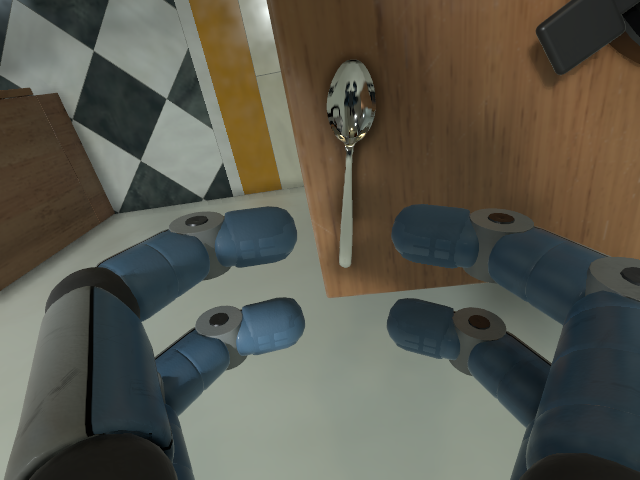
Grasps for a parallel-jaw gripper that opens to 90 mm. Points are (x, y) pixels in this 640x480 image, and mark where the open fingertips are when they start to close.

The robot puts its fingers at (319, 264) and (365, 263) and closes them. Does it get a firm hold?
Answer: No

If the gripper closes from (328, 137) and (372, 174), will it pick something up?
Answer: No

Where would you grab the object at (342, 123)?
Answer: [[327, 160], [369, 162]]

